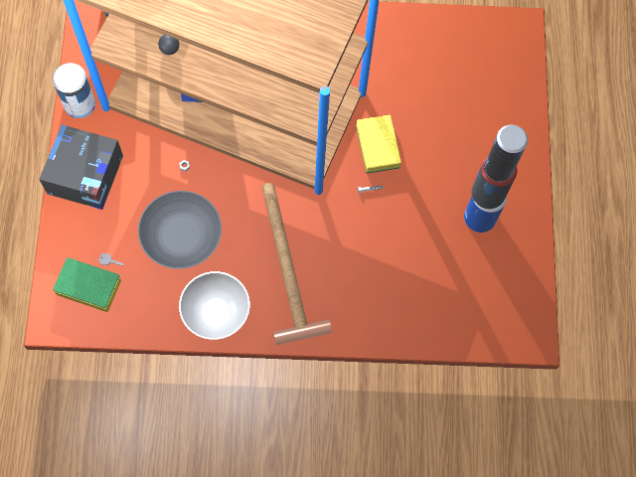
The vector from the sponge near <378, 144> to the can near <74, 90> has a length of 0.62 metres.
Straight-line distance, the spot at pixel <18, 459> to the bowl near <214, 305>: 0.89 metres.
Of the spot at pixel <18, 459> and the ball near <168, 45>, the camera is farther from the spot at pixel <18, 459>.
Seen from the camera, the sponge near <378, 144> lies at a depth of 2.23 metres.
